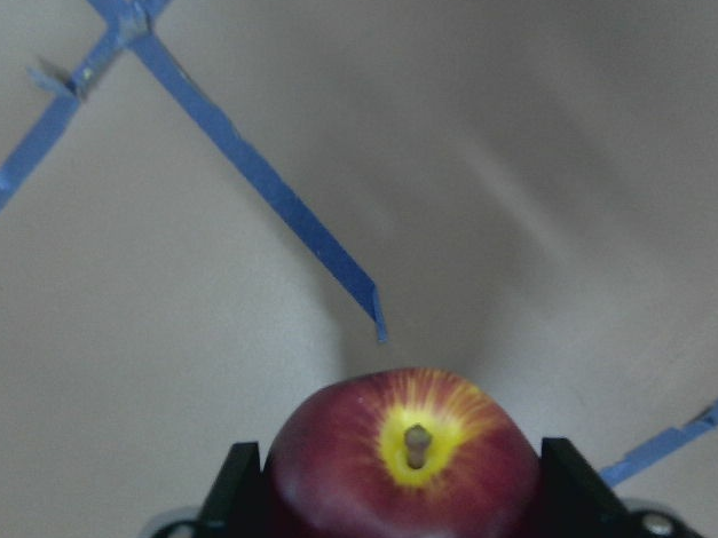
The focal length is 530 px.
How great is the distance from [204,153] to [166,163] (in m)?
0.016

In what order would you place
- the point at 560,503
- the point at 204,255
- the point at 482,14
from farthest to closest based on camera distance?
the point at 204,255, the point at 482,14, the point at 560,503

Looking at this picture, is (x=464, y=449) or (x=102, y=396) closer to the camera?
(x=464, y=449)

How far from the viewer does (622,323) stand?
0.220 m

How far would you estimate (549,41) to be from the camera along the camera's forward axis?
198mm

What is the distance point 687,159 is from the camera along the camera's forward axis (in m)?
0.205

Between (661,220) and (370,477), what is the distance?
0.159 m

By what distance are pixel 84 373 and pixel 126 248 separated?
0.196 feet

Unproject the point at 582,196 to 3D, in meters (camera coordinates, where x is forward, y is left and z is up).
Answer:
(0.210, -0.088, 0.029)

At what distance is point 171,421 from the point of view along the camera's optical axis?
23.2cm

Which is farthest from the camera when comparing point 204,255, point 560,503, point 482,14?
point 204,255

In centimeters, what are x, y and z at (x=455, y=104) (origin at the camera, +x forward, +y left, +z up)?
(20.5, -3.7, 6.3)

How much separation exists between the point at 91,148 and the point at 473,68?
15.3 centimetres

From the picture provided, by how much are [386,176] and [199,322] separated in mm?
98

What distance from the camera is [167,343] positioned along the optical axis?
0.739 ft

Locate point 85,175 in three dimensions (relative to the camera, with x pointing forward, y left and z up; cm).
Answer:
(21.4, 11.0, 3.8)

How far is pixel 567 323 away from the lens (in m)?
0.221

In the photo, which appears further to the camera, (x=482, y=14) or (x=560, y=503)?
(x=482, y=14)

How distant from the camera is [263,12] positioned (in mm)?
199

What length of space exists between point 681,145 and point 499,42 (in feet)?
0.265

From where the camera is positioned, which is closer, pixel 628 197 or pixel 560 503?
pixel 560 503

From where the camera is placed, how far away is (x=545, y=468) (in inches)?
5.59

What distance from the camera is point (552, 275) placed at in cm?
21.7
